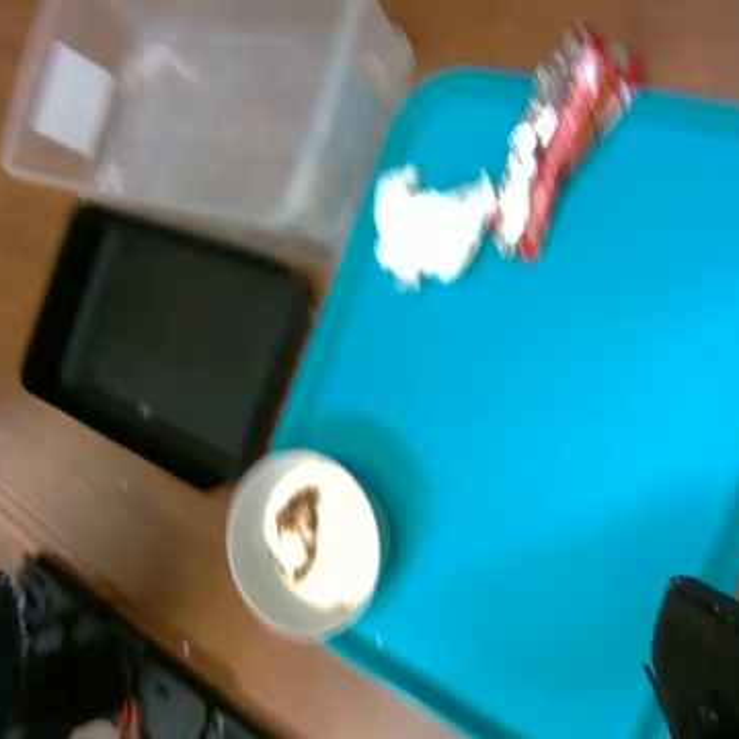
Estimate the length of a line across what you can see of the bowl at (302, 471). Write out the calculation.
Real size ≈ 12.9 cm
Opposite edges: (297, 637), (311, 453)
Apparent size = √((311 - 297)² + (637 - 453)²) = 185 px
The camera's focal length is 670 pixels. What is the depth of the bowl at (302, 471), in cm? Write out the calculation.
Depth = focal length × real size / apparent size = 670 × 12.9 / 185 = 46.7 cm
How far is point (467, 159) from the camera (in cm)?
47.0
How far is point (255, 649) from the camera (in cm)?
50.7
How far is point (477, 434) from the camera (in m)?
0.443
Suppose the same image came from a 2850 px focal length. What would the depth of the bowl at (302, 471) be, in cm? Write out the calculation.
Depth = focal length × real size / apparent size = 2850 × 12.9 / 185 = 198.7 cm
